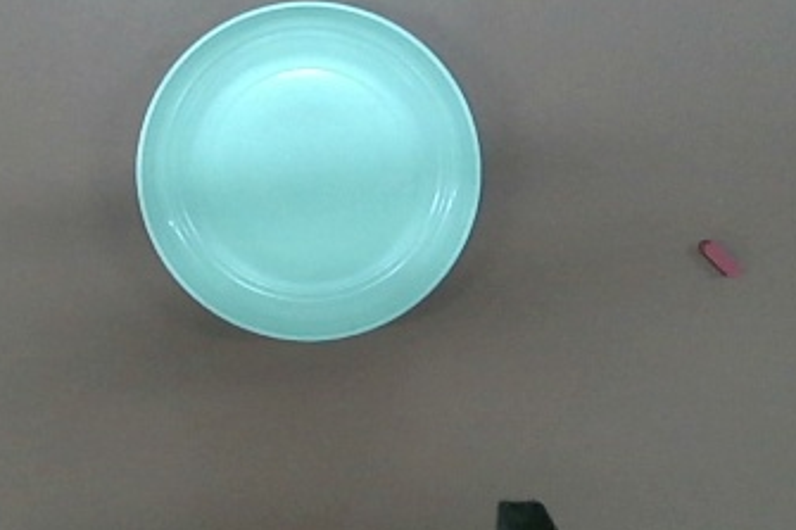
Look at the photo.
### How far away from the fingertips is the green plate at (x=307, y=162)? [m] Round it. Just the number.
0.39

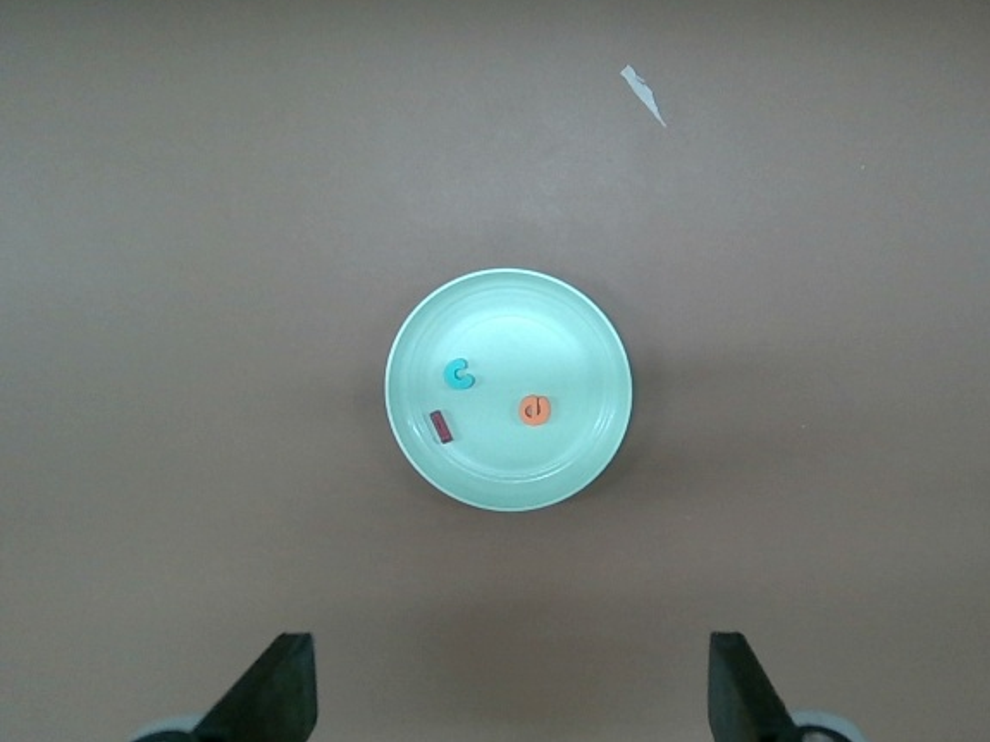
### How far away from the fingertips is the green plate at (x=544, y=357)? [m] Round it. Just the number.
0.39

